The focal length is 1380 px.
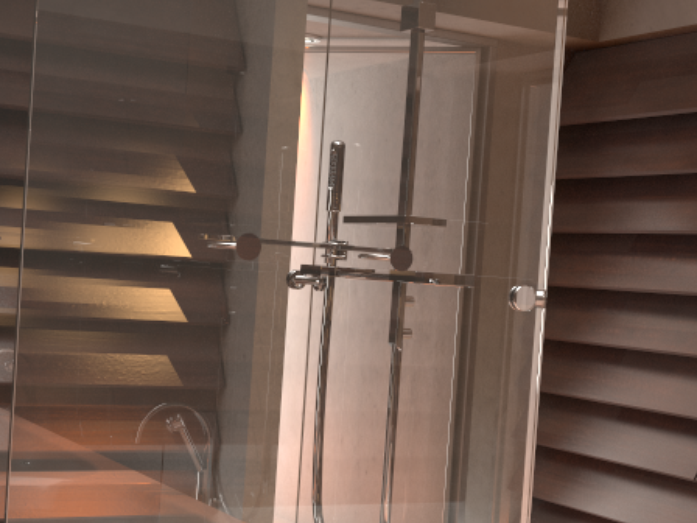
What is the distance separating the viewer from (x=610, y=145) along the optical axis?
15.5ft

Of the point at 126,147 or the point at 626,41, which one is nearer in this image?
the point at 126,147

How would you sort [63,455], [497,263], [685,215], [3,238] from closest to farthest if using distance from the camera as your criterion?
[63,455]
[497,263]
[3,238]
[685,215]

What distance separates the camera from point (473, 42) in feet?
7.45

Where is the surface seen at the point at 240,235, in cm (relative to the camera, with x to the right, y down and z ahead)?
(-16, -4, 209)

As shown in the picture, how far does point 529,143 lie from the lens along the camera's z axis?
2329 millimetres

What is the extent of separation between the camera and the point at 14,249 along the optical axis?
111 inches

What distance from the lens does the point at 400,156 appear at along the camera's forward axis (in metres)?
2.21

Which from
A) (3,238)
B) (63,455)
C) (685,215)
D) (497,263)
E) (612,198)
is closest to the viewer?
(63,455)

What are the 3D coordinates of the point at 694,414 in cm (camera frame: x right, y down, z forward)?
(106, 47, 417)

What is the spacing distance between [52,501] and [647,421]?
2884 mm

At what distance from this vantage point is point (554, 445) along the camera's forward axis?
4778mm

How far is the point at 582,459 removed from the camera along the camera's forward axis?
4768 mm

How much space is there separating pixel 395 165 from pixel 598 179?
2.75m

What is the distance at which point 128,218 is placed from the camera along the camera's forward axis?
2003 mm

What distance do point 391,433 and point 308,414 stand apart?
0.15 metres

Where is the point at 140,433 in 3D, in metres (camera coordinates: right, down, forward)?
(-0.30, 0.25, 2.02)

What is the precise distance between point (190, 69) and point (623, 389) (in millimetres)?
2804

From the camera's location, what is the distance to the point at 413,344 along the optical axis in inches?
87.9

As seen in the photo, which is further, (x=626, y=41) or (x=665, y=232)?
(x=626, y=41)

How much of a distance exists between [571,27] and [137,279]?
3094mm

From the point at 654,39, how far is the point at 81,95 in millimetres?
3130

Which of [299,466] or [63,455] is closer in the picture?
[63,455]
